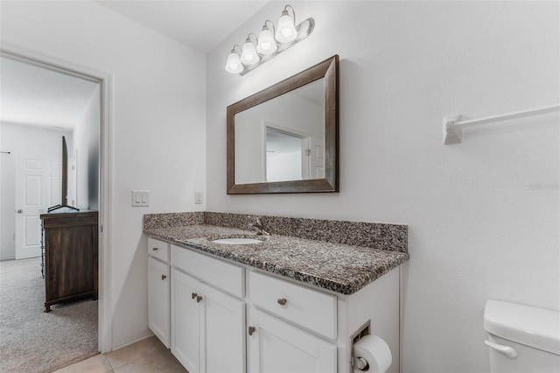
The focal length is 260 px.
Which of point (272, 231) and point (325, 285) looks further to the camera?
point (272, 231)

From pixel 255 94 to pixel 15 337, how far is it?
2495 millimetres

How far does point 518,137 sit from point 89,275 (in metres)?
3.44

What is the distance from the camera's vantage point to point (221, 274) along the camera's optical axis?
3.82ft

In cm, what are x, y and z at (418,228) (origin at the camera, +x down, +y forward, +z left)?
(17, 108, -58)

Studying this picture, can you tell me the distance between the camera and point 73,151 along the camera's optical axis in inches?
187

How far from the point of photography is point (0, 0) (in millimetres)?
1374

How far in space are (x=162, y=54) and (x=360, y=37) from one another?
1.54 metres

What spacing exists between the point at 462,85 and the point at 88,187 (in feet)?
14.0

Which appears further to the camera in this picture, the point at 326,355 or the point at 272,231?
the point at 272,231

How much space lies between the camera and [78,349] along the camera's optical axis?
5.68 ft

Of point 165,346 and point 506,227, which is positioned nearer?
point 506,227

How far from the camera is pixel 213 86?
86.6 inches

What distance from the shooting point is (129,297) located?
1827mm

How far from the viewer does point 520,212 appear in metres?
0.86

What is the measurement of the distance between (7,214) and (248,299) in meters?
5.55

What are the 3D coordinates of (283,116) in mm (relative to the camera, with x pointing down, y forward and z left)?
(-441, 1629, -25)

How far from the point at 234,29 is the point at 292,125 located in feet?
3.32

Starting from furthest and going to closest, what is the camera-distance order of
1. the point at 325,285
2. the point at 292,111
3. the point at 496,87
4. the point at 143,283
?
the point at 143,283
the point at 292,111
the point at 496,87
the point at 325,285

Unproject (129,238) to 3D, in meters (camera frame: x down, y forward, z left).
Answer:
(0.37, 1.83, 1.07)

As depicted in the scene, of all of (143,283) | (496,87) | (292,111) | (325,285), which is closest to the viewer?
(325,285)

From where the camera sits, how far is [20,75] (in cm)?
263

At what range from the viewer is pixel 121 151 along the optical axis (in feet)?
5.88
